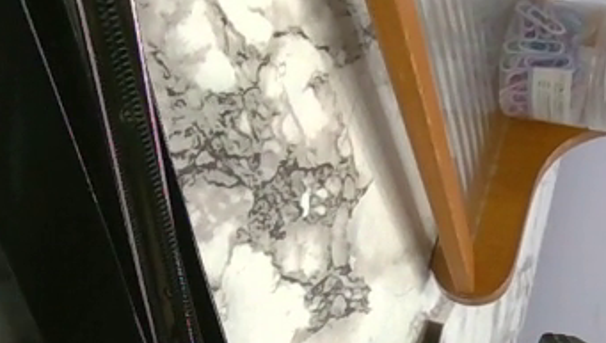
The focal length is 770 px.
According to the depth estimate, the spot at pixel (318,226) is 251 millimeters from the camera.
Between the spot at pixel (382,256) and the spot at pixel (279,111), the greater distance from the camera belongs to the spot at pixel (382,256).
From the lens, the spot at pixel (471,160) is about 387 millimeters away.
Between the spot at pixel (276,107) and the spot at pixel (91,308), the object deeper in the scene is the spot at pixel (276,107).
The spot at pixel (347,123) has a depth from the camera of 258 millimeters.
